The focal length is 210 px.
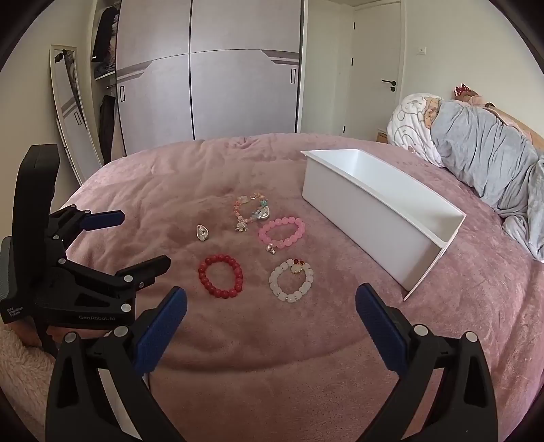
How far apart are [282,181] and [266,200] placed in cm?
8.1

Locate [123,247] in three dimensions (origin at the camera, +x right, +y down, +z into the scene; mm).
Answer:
(-239, 34, 274)

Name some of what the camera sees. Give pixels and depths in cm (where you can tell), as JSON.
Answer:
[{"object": "small silver charm", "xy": [202, 233], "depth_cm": 32.4}, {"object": "white open bin", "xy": [374, 207], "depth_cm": 26.7}, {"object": "pink bead bracelet", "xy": [281, 232]}, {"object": "red bead bracelet", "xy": [220, 276]}, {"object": "wardrobe", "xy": [211, 75], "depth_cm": 128.7}, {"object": "mirror", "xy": [68, 109]}]

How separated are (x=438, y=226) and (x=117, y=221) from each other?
1.686 ft

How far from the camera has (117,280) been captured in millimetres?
114

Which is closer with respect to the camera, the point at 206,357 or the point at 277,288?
the point at 206,357

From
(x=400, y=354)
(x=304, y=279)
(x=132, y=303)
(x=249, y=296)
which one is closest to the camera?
(x=400, y=354)

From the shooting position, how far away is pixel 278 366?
0.583ft

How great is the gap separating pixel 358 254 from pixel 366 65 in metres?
2.49

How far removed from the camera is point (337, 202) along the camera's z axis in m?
0.34

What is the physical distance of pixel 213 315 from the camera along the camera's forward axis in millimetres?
219

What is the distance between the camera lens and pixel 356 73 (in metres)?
1.87

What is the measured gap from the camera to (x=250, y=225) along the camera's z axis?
354mm

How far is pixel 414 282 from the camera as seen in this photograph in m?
0.23

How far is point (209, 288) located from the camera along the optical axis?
0.816 ft

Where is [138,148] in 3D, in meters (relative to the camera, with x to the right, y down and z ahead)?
(-1.165, -0.677, 1.471)

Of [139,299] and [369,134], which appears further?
[369,134]

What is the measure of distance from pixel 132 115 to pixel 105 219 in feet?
5.72
